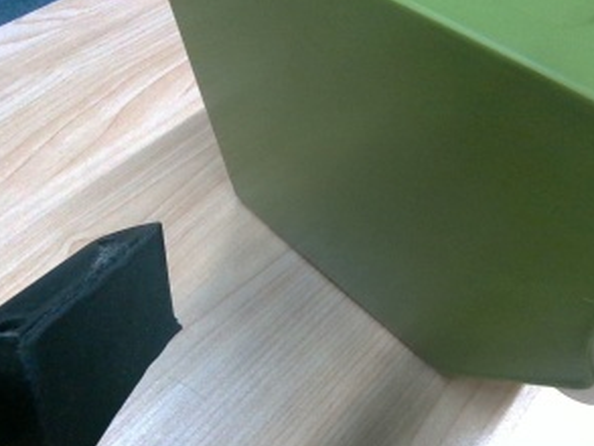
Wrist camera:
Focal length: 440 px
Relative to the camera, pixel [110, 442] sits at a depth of 16 cm.
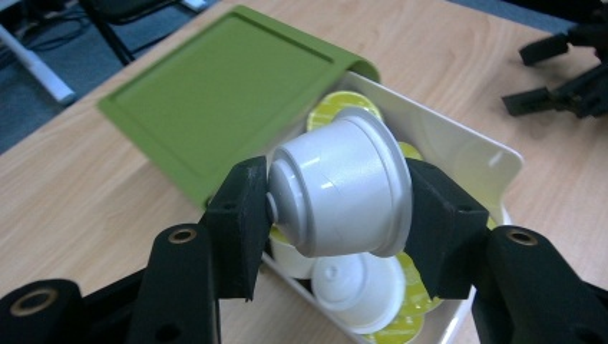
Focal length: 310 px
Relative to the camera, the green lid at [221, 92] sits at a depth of 21 cm.
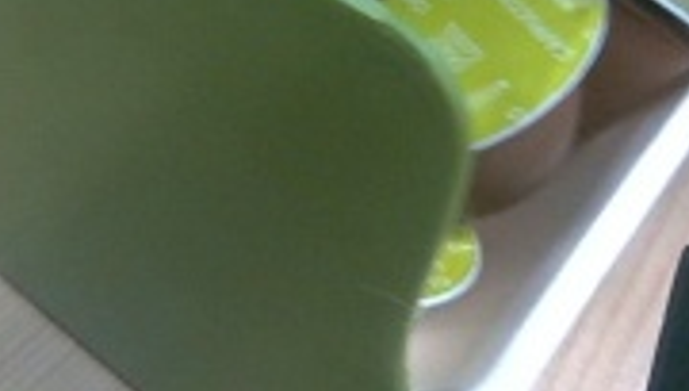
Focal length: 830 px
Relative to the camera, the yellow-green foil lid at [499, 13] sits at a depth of 15 cm.
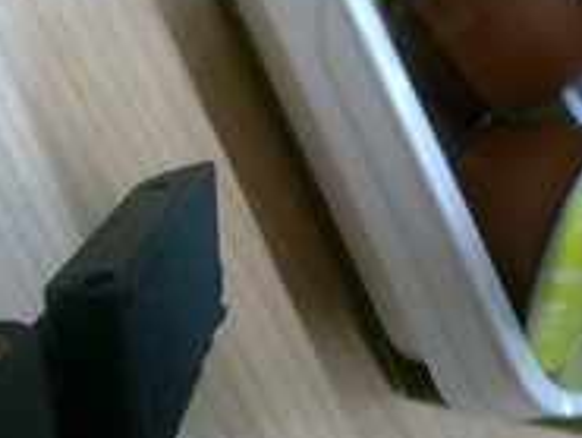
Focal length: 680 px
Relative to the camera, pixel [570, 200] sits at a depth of 10 cm.
